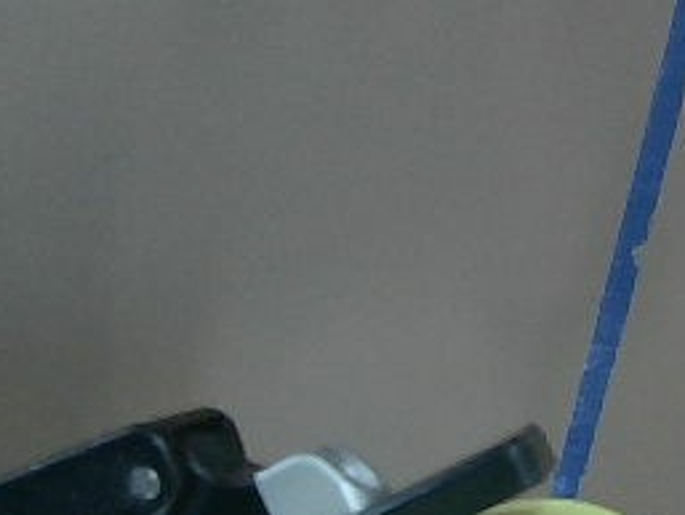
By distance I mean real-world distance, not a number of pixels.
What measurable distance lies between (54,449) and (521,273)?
0.227 m

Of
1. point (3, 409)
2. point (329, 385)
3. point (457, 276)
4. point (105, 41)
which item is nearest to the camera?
point (457, 276)

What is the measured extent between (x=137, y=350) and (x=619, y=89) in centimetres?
22.4

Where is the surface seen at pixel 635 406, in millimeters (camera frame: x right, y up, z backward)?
(93, -48, -386)

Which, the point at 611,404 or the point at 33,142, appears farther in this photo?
the point at 33,142

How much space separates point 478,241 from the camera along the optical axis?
412 mm

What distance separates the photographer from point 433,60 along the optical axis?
1.363ft

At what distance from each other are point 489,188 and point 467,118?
0.024 metres

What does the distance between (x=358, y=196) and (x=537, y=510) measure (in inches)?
9.30

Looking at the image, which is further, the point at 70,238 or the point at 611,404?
the point at 70,238

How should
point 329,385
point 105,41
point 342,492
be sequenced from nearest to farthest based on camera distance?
1. point 342,492
2. point 329,385
3. point 105,41

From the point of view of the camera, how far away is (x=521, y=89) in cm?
39.8

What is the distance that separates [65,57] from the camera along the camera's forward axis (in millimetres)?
508

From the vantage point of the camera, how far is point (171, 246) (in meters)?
0.486

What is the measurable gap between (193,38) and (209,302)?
0.099 meters

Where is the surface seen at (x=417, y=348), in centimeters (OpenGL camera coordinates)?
(2.6, -3.1, -42.9)

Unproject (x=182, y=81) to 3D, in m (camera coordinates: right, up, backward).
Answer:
(-0.059, 0.066, -0.476)

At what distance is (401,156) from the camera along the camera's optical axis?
1.396 feet

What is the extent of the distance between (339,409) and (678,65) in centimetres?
17.5

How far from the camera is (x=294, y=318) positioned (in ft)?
1.500

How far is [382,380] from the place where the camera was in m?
0.439

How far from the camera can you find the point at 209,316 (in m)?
0.479

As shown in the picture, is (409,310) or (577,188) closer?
(577,188)
